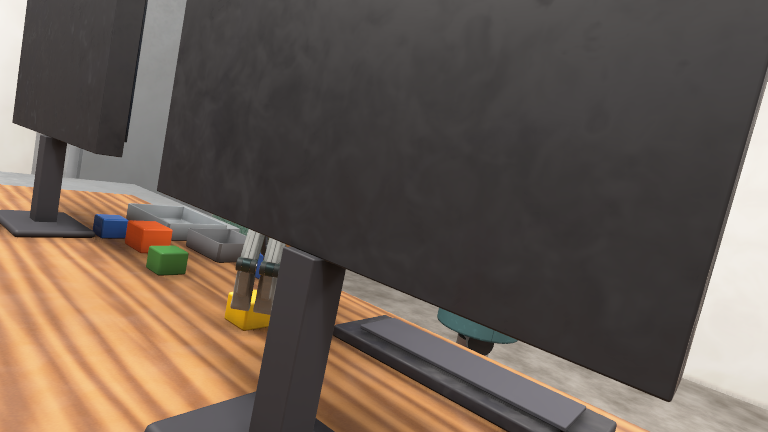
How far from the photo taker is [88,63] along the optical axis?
0.94m

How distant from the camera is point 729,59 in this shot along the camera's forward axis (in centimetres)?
23.0

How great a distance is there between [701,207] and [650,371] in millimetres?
90

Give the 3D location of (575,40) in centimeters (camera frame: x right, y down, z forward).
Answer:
(11.5, -10.6, 27.7)

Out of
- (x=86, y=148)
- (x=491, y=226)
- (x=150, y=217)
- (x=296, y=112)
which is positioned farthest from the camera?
(x=150, y=217)

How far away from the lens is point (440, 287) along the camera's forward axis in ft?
1.07

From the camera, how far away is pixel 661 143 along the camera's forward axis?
9.72 inches

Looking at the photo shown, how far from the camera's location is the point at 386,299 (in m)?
3.92

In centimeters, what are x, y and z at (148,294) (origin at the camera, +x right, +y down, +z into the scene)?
(-42.4, 14.1, 83.0)

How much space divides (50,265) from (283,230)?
0.70 meters

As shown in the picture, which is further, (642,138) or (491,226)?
(491,226)

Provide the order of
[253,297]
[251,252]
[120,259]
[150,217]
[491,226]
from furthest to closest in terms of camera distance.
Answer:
[150,217] → [120,259] → [253,297] → [251,252] → [491,226]

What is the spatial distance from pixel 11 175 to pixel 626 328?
7.807 feet

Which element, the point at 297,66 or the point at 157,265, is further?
the point at 157,265

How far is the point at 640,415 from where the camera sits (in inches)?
104.58

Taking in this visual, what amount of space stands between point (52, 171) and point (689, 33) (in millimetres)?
1264

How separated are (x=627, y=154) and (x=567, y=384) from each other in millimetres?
3026

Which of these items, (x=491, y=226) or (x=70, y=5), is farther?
(x=70, y=5)

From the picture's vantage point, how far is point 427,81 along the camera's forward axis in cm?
34.2

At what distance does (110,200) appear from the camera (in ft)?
5.31

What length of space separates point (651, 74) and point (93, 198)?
5.795 feet

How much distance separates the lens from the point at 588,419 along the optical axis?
650mm

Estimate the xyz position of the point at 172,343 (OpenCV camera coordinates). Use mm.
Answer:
(-305, 184, 664)
